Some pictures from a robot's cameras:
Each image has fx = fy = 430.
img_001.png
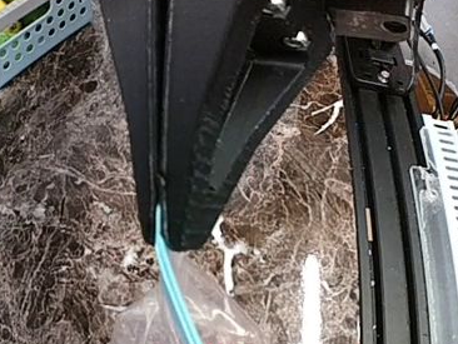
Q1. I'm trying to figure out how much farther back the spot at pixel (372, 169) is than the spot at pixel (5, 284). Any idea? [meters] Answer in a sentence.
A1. The gap is 0.096 meters.

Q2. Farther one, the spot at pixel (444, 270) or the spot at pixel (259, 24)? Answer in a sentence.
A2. The spot at pixel (444, 270) is more distant.

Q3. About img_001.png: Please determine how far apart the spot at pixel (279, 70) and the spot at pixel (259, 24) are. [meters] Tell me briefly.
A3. Somewhere around 0.022 meters.

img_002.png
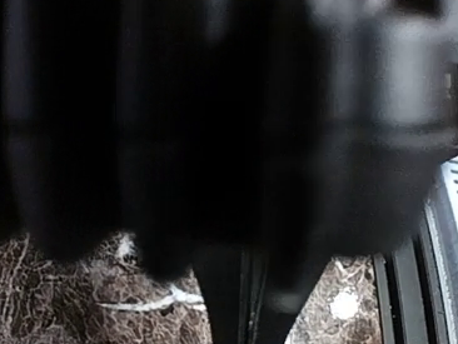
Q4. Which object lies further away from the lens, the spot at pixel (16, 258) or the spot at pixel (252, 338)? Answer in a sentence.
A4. The spot at pixel (16, 258) is more distant.

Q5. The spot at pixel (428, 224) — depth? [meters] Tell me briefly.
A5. 0.312 meters or so.

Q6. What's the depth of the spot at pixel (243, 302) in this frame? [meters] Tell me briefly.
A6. Estimated at 0.097 meters.

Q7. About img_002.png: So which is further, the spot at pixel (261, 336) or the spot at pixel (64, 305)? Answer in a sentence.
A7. The farther one is the spot at pixel (64, 305).

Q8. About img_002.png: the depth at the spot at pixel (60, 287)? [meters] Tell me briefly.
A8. Depth: 0.231 meters.

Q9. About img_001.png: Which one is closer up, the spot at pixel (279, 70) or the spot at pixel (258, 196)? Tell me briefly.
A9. The spot at pixel (279, 70), it seems.

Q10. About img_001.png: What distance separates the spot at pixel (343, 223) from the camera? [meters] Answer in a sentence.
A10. I'd say 0.328 meters.

